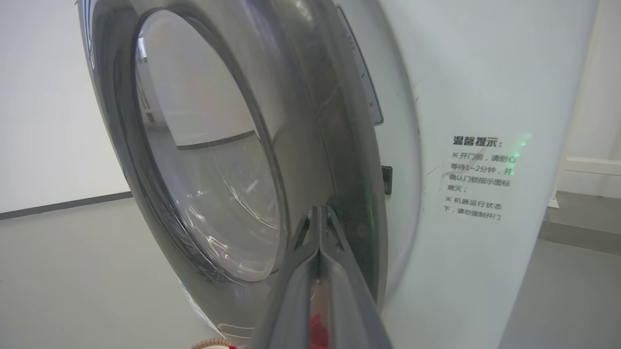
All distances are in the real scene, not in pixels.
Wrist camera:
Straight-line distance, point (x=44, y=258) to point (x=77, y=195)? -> About 17.7 in, straight-line.
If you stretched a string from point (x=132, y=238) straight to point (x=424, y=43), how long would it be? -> 46.7 in or so.
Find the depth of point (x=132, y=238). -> It's 37.6 in away.
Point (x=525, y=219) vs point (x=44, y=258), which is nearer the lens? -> I'd say point (x=525, y=219).
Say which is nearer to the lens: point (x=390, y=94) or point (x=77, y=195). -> That would be point (x=390, y=94).
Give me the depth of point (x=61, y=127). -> About 43.1 in from the camera.
